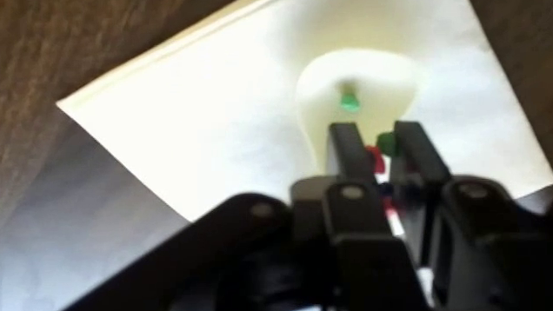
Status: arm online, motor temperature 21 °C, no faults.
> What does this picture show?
A black gripper is reaching over a pale yellow, rounded object lying on a white square sheet on a dark surface.
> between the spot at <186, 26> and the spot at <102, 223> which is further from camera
the spot at <102, 223>
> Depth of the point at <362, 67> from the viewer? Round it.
19 centimeters
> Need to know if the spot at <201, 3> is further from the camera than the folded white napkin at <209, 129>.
no
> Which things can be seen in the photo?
A black gripper, a white square sheet, a pale yellow rounded object, small green and red items, and a brown wood-grain surface are in view.
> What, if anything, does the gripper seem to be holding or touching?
Possibly small red and green items; it's unclear
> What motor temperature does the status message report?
The reported motor temperature is 21 °C.
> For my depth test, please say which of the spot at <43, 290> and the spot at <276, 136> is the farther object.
the spot at <43, 290>
